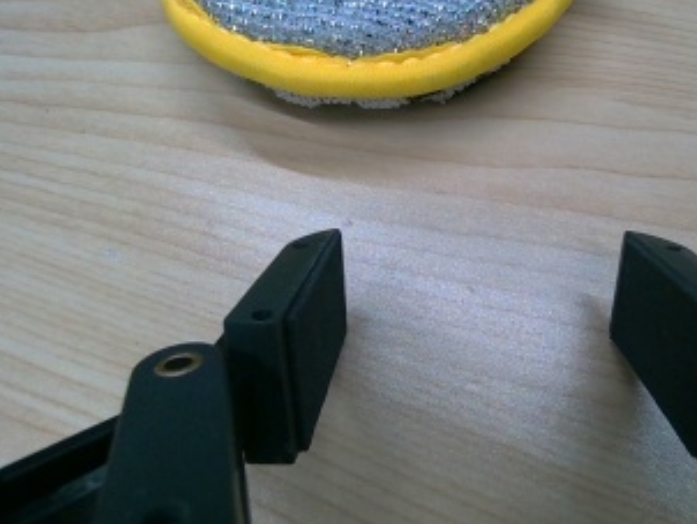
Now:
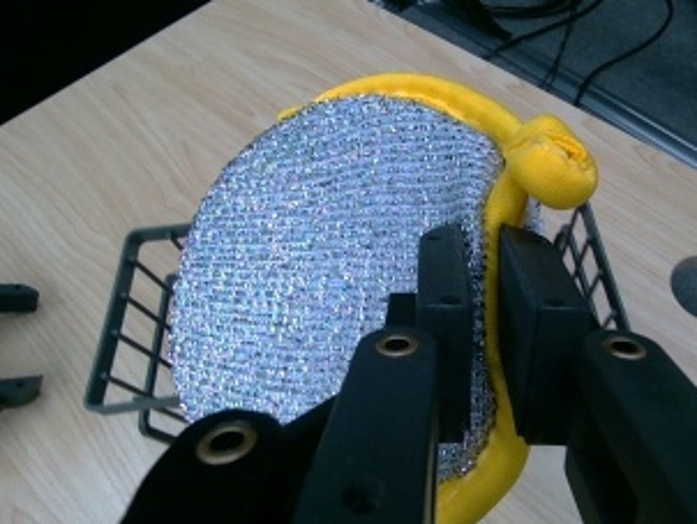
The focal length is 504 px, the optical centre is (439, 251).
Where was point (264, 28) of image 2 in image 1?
out of view
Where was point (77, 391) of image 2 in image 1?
out of view
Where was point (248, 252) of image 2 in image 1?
out of view
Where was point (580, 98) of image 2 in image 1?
out of view
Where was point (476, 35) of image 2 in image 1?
out of view
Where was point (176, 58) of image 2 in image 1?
out of view
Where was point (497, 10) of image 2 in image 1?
out of view
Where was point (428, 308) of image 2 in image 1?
on the gripper
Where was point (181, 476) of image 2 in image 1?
on the gripper
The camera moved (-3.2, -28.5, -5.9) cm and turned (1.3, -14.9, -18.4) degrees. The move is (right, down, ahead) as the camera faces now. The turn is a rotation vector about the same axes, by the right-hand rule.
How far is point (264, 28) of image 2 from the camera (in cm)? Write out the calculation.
Match in image 1: out of view, so can't triangulate
Estimated depth ≈ 49.7 cm
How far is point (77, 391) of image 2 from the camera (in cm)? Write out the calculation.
Match in image 1: out of view, so can't triangulate
Estimated depth ≈ 31.8 cm
